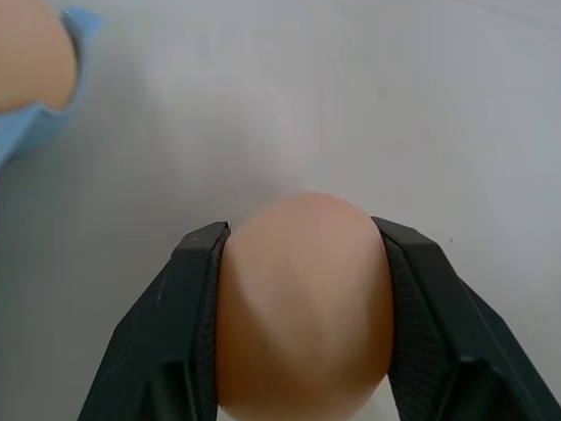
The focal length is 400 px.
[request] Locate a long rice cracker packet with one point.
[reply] Not in frame.
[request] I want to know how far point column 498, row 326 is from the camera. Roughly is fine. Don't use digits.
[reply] Sixty-three millimetres.
